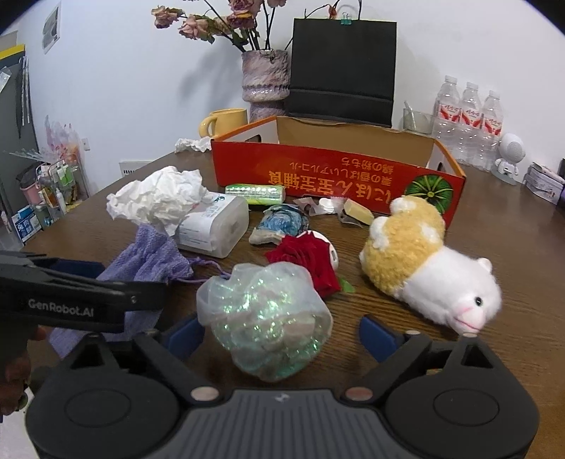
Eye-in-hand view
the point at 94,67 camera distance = 83.3 cm
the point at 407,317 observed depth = 18.3 cm
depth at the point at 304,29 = 45.8 cm
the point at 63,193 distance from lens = 123.9 cm
